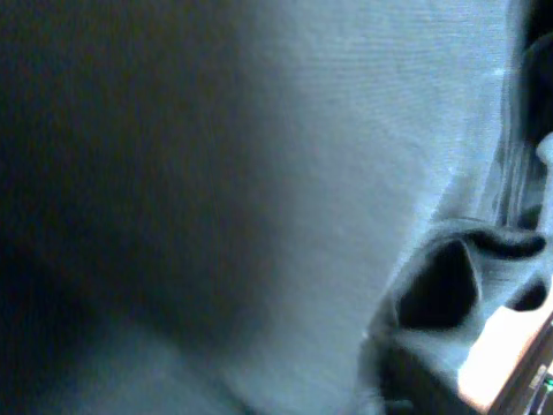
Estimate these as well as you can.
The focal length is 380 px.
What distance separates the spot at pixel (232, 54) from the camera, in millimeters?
72 millimeters
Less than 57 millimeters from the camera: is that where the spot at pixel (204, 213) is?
No
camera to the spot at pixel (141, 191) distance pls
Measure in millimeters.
65 millimeters
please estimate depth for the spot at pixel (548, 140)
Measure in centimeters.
16 centimeters
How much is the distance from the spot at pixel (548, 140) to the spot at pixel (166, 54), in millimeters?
168 millimeters
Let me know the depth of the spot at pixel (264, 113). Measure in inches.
3 inches
